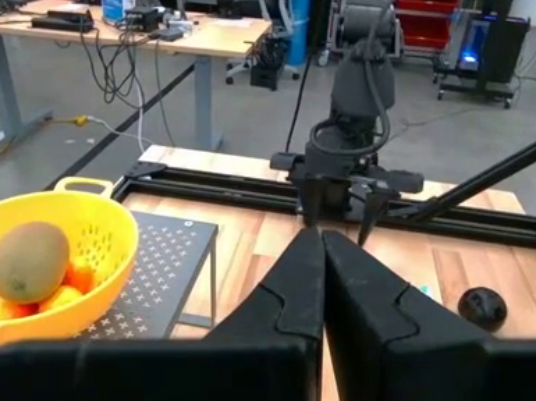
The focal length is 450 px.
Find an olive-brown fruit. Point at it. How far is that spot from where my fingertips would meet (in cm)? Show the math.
Where the fingertips would meet: at (322, 254), depth ≈ 11.0 cm
Olive-brown fruit: at (31, 252), depth ≈ 31.3 cm
Forward = object depth - fingertip depth = 31.3 - 11.0 = 20.3 cm
Right of the fingertips ≈ -18.4 cm
Down from the fingertips ≈ 3.5 cm
Straight-line distance = √(forward² + right² + down²) = √(20.3² + (-18.4)² + 3.5²) = 27.6 cm
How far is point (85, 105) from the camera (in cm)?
321.6
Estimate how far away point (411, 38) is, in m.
4.406
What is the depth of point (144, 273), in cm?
41.3
